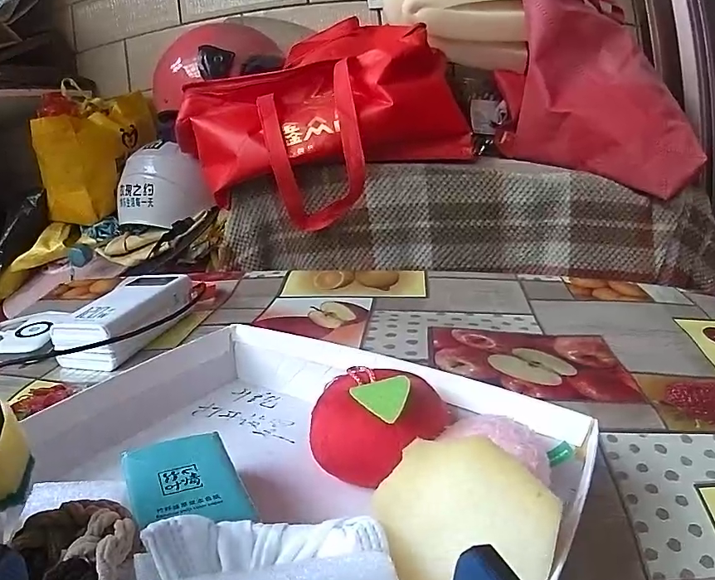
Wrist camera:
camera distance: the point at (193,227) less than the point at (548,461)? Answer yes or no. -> No.
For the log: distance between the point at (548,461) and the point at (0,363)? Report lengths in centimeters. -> About 45.2cm.
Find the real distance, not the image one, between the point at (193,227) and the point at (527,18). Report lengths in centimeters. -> About 62.1cm.
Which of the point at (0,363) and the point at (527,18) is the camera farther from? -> The point at (527,18).
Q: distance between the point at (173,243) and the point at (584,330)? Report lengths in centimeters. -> About 61.8cm.
